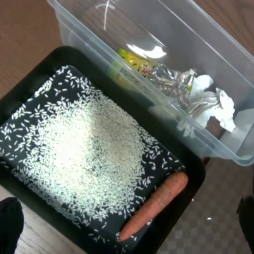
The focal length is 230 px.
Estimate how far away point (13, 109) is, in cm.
30.5
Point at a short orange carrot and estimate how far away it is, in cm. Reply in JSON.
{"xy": [154, 207], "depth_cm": 31.5}
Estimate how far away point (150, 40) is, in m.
0.376
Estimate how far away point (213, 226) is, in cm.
35.4
